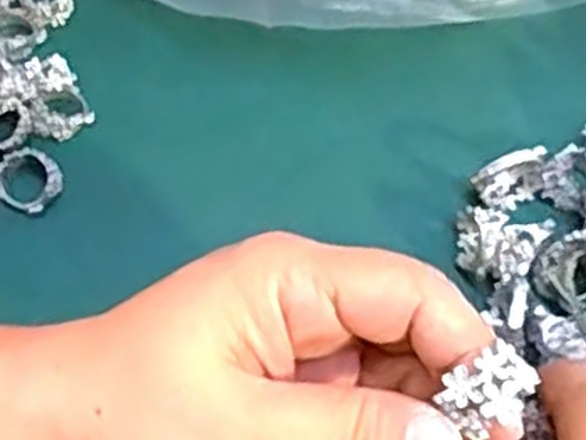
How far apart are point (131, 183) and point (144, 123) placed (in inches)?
1.03

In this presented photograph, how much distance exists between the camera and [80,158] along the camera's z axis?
0.348 meters

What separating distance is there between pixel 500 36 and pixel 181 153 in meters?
0.135

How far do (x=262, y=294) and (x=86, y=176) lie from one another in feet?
0.467

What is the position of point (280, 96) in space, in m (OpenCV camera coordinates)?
(-0.005, -0.047, 0.362)

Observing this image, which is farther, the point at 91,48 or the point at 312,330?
the point at 91,48

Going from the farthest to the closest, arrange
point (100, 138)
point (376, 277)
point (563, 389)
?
point (100, 138) > point (563, 389) > point (376, 277)

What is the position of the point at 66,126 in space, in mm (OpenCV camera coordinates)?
(-83, -35, 343)

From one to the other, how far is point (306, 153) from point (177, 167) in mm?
48

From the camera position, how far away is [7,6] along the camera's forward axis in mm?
364

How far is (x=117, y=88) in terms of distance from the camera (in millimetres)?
364

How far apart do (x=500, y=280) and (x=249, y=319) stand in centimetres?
12.1

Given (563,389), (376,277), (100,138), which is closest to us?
(376,277)

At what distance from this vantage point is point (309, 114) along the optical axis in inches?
14.07

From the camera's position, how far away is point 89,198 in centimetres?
34.2

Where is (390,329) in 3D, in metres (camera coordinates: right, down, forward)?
(0.023, 0.026, 0.225)

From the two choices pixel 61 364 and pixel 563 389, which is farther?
pixel 563 389

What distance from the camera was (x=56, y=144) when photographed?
0.345 meters

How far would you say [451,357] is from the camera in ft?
0.728

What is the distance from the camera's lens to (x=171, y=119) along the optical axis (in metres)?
0.359

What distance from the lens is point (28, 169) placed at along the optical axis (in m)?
0.336

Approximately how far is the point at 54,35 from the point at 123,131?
0.167 feet

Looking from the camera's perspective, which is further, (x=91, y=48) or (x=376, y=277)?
(x=91, y=48)
